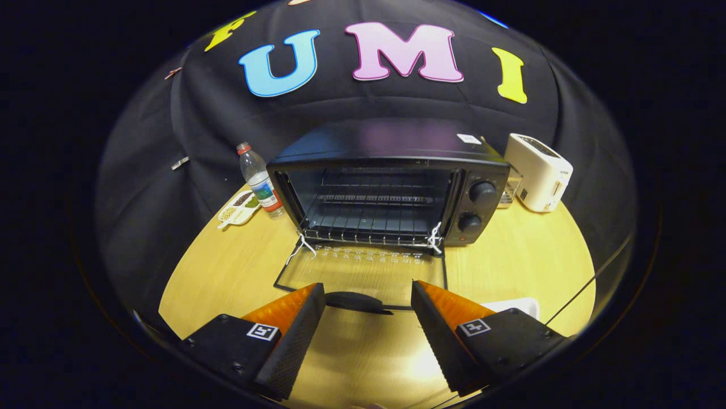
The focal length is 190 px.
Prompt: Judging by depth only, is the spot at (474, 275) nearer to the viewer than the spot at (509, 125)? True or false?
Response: True

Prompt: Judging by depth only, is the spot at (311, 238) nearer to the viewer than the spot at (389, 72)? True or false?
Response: True

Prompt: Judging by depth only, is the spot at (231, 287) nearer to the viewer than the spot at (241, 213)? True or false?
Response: True

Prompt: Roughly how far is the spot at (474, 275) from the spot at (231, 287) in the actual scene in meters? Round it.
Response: 0.48 m

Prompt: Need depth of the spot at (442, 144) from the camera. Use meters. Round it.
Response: 0.23 m

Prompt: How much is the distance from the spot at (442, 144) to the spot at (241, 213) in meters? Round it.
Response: 0.50 m

